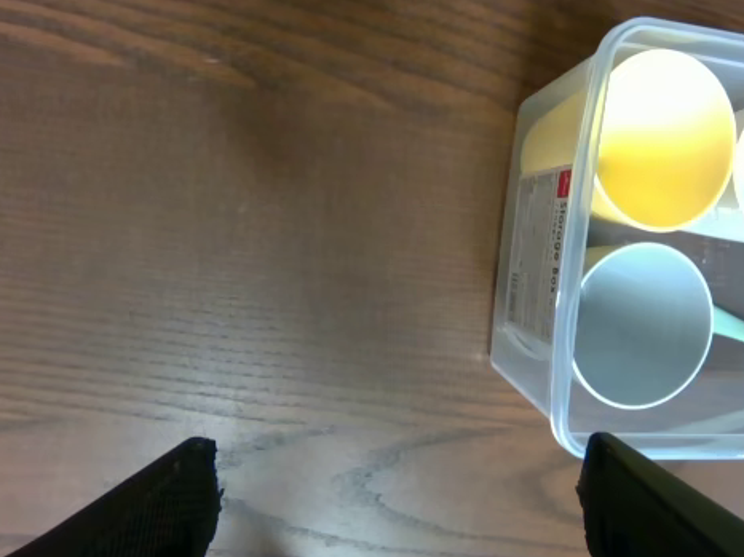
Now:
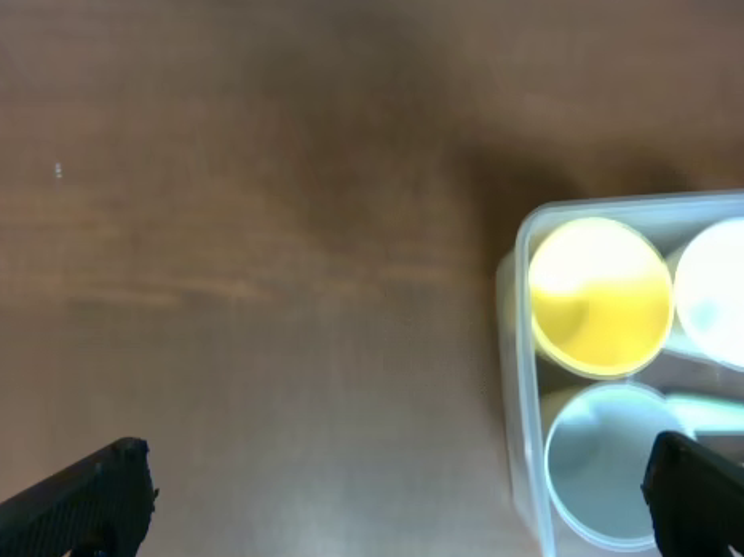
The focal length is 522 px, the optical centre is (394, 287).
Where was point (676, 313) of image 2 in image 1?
[732, 176]
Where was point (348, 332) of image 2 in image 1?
[340, 147]
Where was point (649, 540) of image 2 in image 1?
[652, 404]
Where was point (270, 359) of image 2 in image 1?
[240, 163]
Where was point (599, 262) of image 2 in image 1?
[661, 106]
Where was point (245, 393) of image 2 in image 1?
[203, 199]
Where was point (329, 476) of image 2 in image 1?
[296, 310]
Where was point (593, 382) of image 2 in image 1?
[607, 244]
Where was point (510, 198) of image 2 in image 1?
[549, 24]
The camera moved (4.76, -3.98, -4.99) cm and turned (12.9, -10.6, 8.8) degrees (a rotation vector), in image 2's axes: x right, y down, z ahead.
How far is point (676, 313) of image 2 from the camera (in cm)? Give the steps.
In image 1: (732, 176)
Lens distortion: small
Without the rotation = (732, 176) rotated by (-12.9, 10.6, -8.8) degrees = (857, 224)
Shift in x = 857 - 676 = 181 px
Pixels from centre = 857 - 394 = 463 px
Depth = (focal length * move right - pixels from centre * move ahead) / shift = (522 * 4.76 - 463 * (-4.99)) / 181 = (2484.72 - (-2310.37)) / 181 = 4795.09 / 181 = 26.5 cm
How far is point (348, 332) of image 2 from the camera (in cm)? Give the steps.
In image 1: (340, 147)
Lens distortion: small
Without the rotation = (340, 147) rotated by (-12.9, 10.6, -8.8) degrees = (426, 270)
Shift in x = 426 - 348 = 78 px
Pixels from centre = 426 - 394 = 32 px
Depth = (focal length * move right - pixels from centre * move ahead) / shift = (522 * 4.76 - 32 * (-4.99)) / 78 = (2484.72 - (-159.68)) / 78 = 2644.4 / 78 = 33.9 cm
